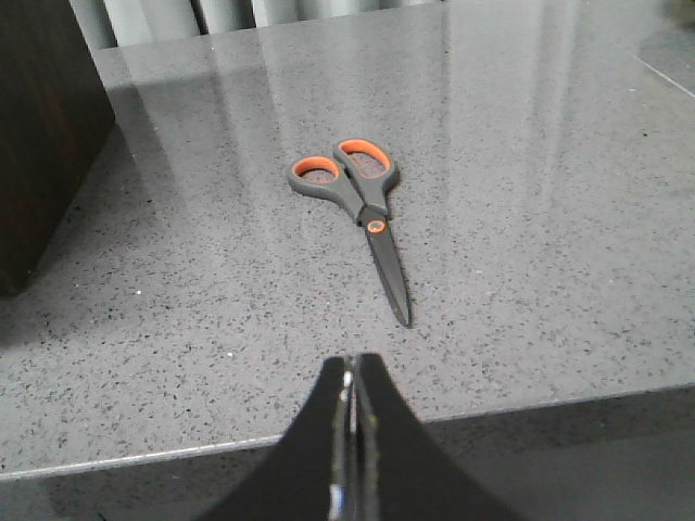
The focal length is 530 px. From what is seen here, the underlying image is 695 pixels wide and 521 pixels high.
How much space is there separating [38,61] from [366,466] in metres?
0.423

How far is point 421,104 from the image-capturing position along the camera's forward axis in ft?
1.611

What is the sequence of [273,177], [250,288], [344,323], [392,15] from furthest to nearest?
[392,15]
[273,177]
[250,288]
[344,323]

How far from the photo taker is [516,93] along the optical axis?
486 millimetres

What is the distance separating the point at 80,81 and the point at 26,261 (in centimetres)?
19.0

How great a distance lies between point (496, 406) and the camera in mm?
238

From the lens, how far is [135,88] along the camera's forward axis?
0.602 metres

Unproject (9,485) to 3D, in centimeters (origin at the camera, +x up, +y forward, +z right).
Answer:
(-10.6, 23.8, -15.3)

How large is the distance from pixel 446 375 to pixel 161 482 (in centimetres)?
14.1

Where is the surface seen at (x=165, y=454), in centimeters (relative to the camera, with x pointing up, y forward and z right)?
(-9.1, 23.7, -8.2)

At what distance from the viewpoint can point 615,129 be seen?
415 millimetres

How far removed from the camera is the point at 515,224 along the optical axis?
0.338 meters

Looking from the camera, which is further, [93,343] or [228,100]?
[228,100]

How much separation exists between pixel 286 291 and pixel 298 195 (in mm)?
102

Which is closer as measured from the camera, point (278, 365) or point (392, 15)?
point (278, 365)

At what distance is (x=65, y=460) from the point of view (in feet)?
0.787

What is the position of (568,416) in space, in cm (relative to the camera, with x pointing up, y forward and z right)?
(-7.6, 24.2, 9.8)

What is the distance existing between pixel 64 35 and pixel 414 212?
321mm

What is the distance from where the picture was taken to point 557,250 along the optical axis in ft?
1.030

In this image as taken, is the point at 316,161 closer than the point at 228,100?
Yes

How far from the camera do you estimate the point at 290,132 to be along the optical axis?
18.67 inches

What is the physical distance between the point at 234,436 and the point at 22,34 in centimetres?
31.9

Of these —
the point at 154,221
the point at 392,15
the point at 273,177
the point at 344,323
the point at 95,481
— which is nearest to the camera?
the point at 95,481
